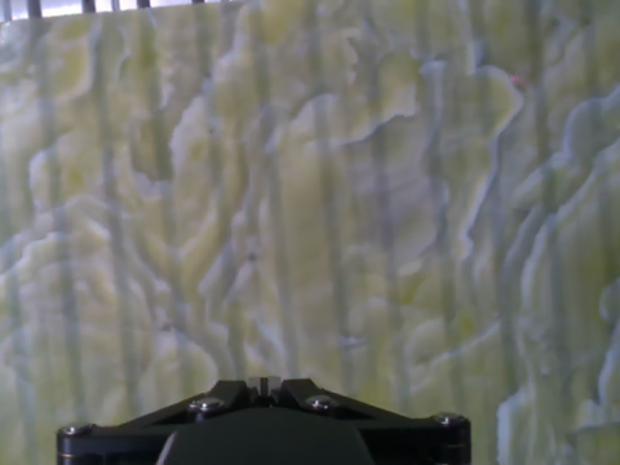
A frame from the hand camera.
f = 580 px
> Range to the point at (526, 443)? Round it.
The depth is 45 cm.
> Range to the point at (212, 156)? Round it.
The depth is 43 cm.
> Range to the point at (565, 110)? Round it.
The depth is 44 cm.
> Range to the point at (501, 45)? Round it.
The depth is 43 cm.
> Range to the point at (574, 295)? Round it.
The depth is 44 cm.
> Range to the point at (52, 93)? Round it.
The depth is 42 cm.
